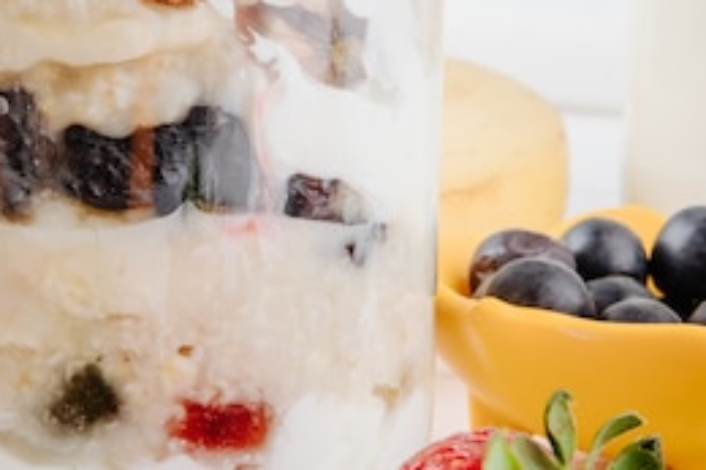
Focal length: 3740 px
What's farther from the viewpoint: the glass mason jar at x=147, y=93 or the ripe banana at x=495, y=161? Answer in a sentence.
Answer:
Seen from the camera, of the glass mason jar at x=147, y=93 and the ripe banana at x=495, y=161 the further one is the ripe banana.
